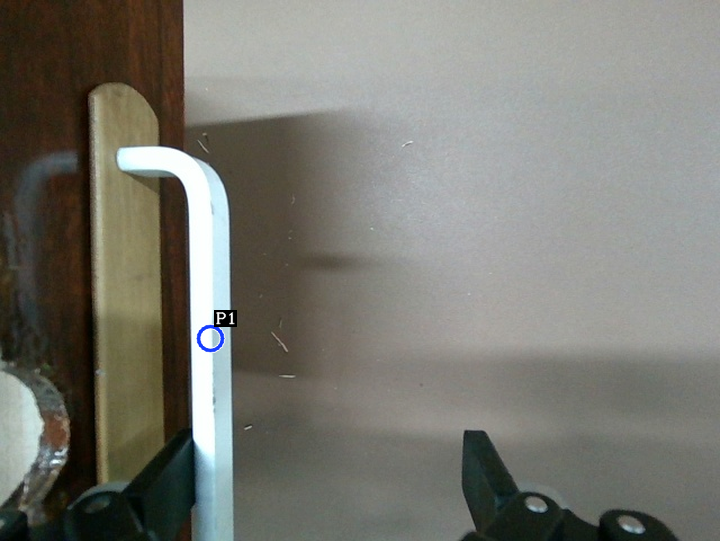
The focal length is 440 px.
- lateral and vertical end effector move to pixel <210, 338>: 3.5 cm left and 4.6 cm up
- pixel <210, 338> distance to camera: 13.0 cm
